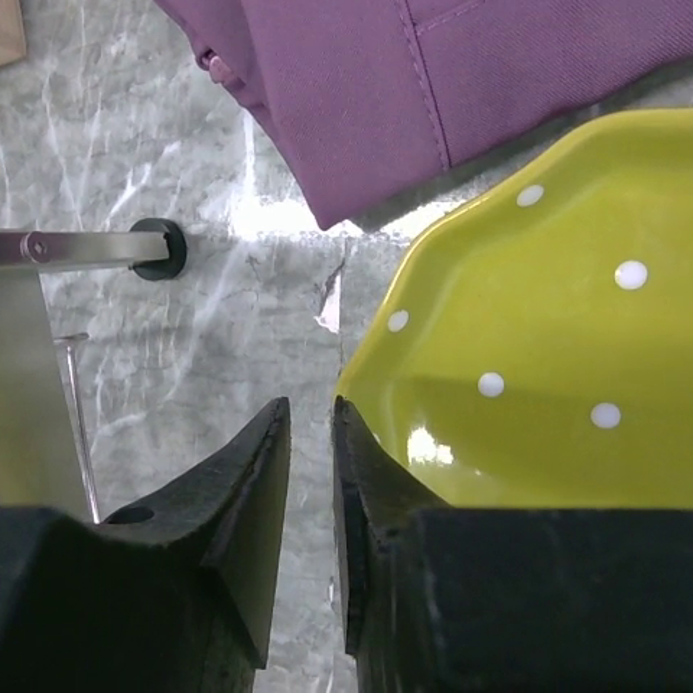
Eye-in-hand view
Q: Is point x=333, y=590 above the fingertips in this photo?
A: No.
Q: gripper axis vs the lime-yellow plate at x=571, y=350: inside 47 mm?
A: No
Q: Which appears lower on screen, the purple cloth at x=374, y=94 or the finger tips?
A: The finger tips are lower in the picture.
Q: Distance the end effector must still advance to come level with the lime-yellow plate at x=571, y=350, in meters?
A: In the pointing direction, the distance still to close between the jaws and the lime-yellow plate at x=571, y=350 is 0.018 m.
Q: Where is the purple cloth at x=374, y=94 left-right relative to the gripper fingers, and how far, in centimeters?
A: The left/right displacement of the purple cloth at x=374, y=94 relative to the tool tip is 1.6 cm to the right.
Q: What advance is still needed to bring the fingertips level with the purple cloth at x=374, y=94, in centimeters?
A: Along where the gripper points, the separation between its tips and the purple cloth at x=374, y=94 is 5.4 cm.
